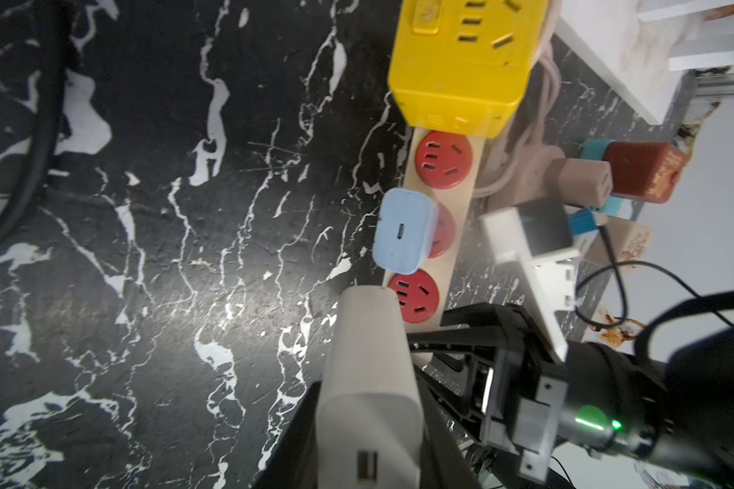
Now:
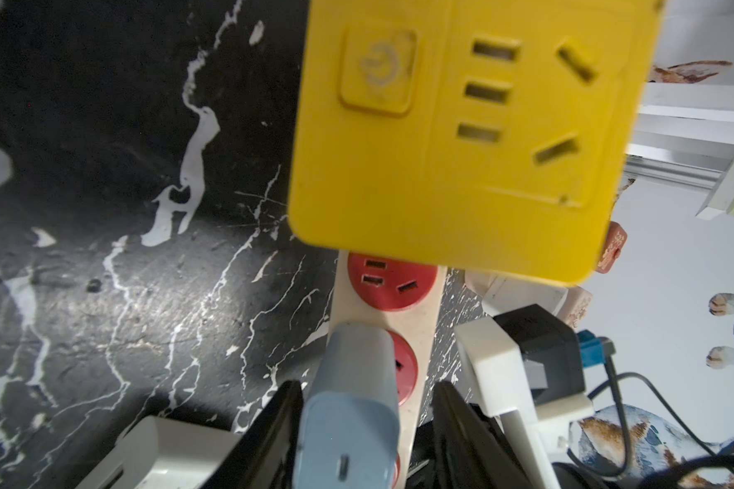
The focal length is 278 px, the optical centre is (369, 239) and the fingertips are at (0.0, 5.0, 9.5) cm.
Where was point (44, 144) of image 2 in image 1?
[125, 115]
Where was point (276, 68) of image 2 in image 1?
[262, 41]
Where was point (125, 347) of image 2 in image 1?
[190, 263]
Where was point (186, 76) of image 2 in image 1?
[201, 58]
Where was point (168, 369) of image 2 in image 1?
[221, 285]
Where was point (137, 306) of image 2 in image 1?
[194, 231]
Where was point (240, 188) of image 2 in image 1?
[251, 139]
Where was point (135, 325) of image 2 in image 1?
[194, 246]
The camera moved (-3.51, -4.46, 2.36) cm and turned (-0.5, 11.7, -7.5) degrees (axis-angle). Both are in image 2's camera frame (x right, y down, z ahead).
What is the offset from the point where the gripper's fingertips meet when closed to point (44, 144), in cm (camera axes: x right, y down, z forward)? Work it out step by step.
Same point in image 1: (125, 115)
Lens distortion: small
Without the rotation = (125, 115) rotated by (0.5, -11.7, 7.5) degrees = (25, 39)
Disparity in y = 39 − 144 = -105 px
Pixels from centre = 39 − 239 = -200 px
Depth = (focal length × move down − pixels from centre × move ahead) ÷ disparity = (278 × (-4.46) − (-200) × 2.36) ÷ (-105) = (-1239.88 − (-472)) ÷ (-105) = -767.88 ÷ (-105) = 7.3 cm
Right of the camera = (x − centre x) × depth ÷ focal length = (44 − 369) × 7.3 ÷ 278 = -8.5 cm
Down from the camera = (y − centre y) × depth ÷ focal length = (144 − 239) × 7.3 ÷ 278 = -2.5 cm
From the fingertips = (right, down, depth) − fingertips = (-8.5, -2.5, 7.3) − (0.0, 5.0, 9.5) = (-8.5, -7.5, -2.2) cm
Between the fingers? no
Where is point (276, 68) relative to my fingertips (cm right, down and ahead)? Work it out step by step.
Same point in image 1: (262, 41)
Lens distortion: small, but non-square pixels can throw off triangulation
Estimated depth ≈ 11.1 cm
Right of the camera ≈ -3.7 cm
Down from the camera ≈ -6.4 cm
From the fingertips = (right, down, depth) − fingertips = (-3.7, -6.4, 11.1) − (0.0, 5.0, 9.5) = (-3.7, -11.4, 1.6) cm
Between the fingers? no
